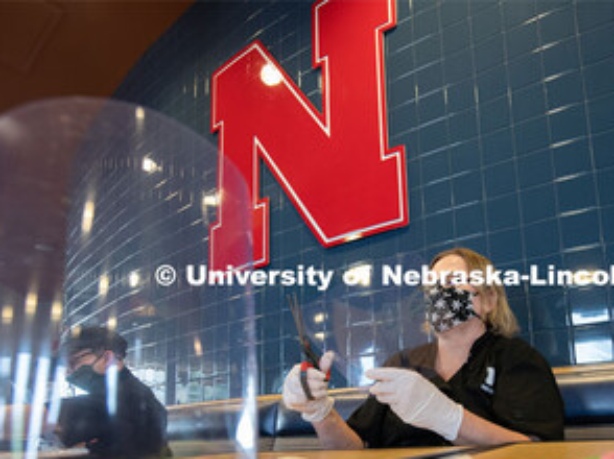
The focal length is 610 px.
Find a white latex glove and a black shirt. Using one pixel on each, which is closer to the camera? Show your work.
White latex glove: at (416, 401), depth: about 96.1 cm
Black shirt: at (479, 391), depth: about 120.8 cm
Compare the depths: 96.1 < 120.8
Closer: white latex glove
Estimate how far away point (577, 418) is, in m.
1.186
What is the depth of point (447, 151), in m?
1.617
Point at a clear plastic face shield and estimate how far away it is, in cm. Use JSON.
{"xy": [92, 278], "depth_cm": 49.1}
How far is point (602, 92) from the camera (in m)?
1.377
